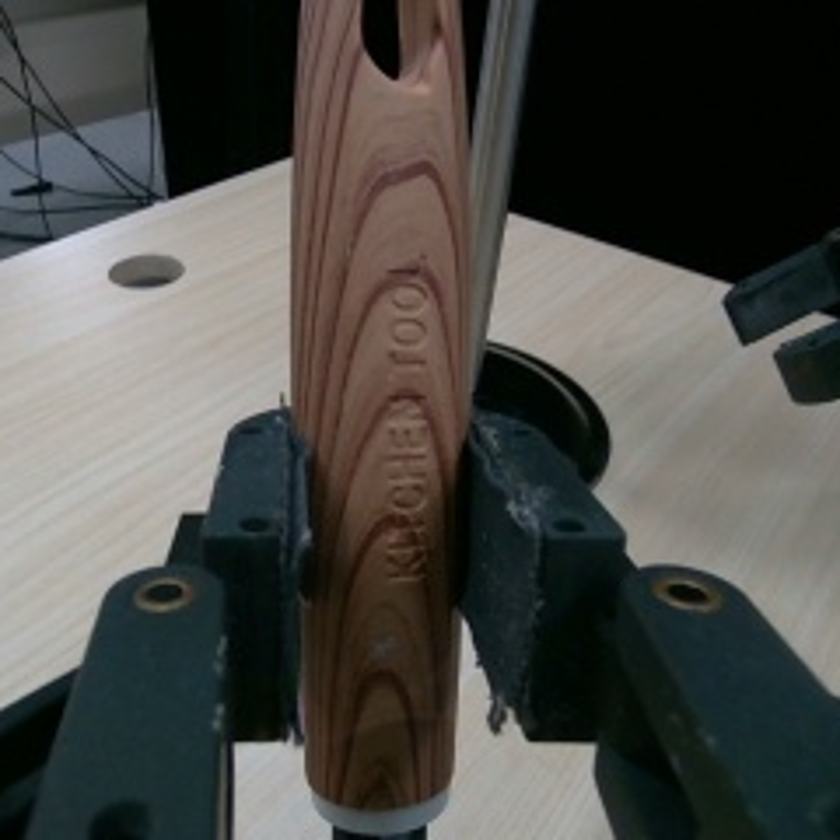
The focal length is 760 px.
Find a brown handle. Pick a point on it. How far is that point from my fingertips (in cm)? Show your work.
Where the fingertips would meet: at (387, 463), depth ≈ 11.2 cm
Brown handle: at (383, 229), depth ≈ 8.2 cm
Ahead = object depth − fingertip depth = 8.2 − 11.2 = -3.0 cm
Right of the fingertips ≈ -0.3 cm
Down from the fingertips ≈ -2.7 cm
Distance = √(ahead² + right² + down²) = √((-3.0)² + (-0.3)² + (-2.7)²) = 4.0 cm
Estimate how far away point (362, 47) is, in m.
0.083
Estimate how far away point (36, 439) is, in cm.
35.4
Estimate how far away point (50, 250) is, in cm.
51.1
